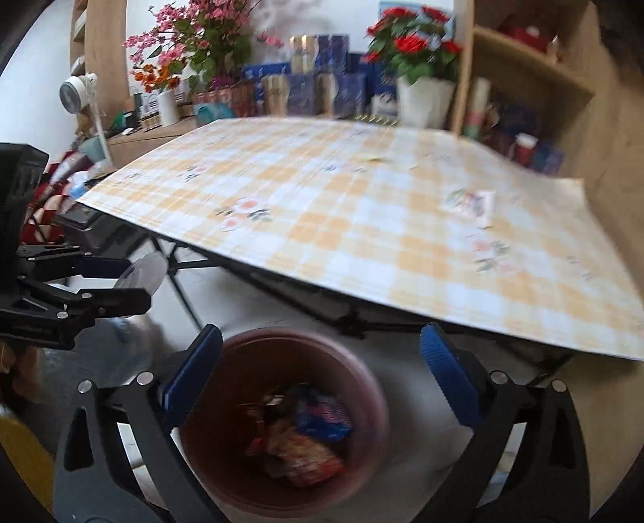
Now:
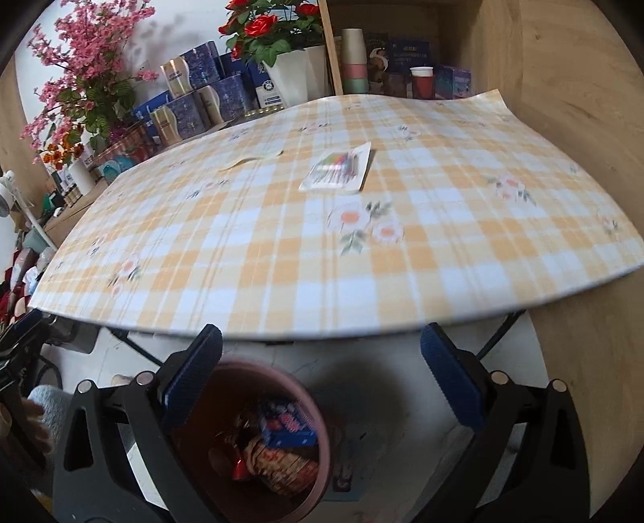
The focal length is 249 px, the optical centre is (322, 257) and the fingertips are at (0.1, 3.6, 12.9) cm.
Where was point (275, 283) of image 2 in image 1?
[428, 275]
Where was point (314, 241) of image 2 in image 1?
[456, 253]
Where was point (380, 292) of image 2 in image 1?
[503, 308]
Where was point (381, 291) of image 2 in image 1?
[504, 308]
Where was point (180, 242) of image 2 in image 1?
[322, 206]
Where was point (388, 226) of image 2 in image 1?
[509, 264]
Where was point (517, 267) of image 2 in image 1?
[580, 324]
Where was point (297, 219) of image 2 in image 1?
[441, 231]
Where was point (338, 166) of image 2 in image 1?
[468, 201]
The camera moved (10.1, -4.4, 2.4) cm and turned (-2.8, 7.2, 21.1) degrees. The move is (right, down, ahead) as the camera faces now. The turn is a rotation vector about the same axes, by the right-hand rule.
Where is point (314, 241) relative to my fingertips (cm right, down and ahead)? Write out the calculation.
In image 1: (456, 253)
Lens distortion: too large to triangulate
Depth ~ 20.8 cm
Right of the camera = (x - centre x) * depth / focal length = (314 - 322) * 20.8 / 249 = -0.7 cm
Down from the camera = (y - centre y) * depth / focal length = (241 - 257) * 20.8 / 249 = -1.3 cm
Offset = (right, down, depth) - fingertips = (-0.7, -1.3, 20.8) - (0.1, 3.6, 12.9) = (-0.8, -4.9, 7.9) cm
Would the fingertips close on that exact spot? no
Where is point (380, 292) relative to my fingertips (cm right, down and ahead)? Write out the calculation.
In image 1: (503, 308)
Lens distortion: too large to triangulate
Depth ~ 16.5 cm
Right of the camera = (x - centre x) * depth / focal length = (380 - 322) * 16.5 / 249 = 3.8 cm
Down from the camera = (y - centre y) * depth / focal length = (292 - 257) * 16.5 / 249 = 2.3 cm
Offset = (right, down, depth) - fingertips = (3.8, 2.3, 16.5) - (0.1, 3.6, 12.9) = (3.7, -1.3, 3.6) cm
Would the fingertips close on that exact spot? no
